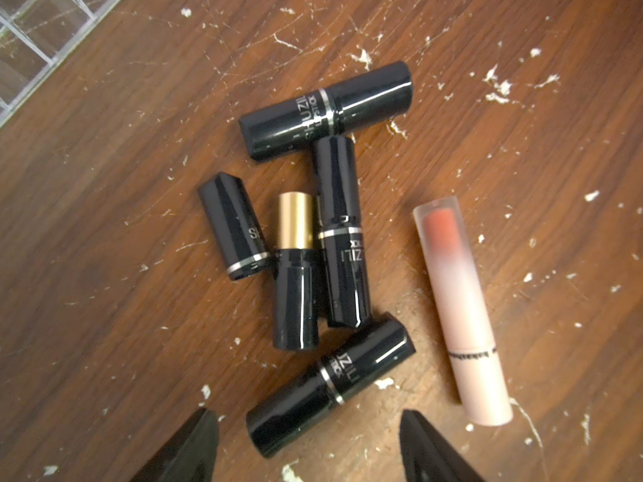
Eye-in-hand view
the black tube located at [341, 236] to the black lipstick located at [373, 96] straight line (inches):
2.3
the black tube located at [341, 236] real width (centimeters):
1.9
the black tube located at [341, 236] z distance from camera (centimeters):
11.6
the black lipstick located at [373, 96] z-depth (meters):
0.117
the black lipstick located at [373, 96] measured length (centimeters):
7.6
